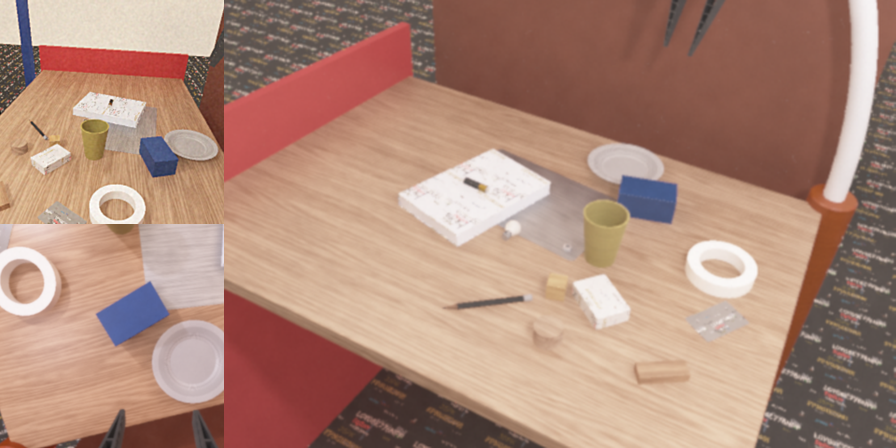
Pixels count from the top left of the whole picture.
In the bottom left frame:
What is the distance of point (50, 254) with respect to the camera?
0.447 m

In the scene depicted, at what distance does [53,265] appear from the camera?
442 millimetres

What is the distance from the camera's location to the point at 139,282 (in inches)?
16.39

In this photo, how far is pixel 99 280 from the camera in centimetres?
43.1

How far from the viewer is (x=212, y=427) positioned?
55.6cm

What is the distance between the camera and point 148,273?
0.412 meters

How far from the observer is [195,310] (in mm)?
397

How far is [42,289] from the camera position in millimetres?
452

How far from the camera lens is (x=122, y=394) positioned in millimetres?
431
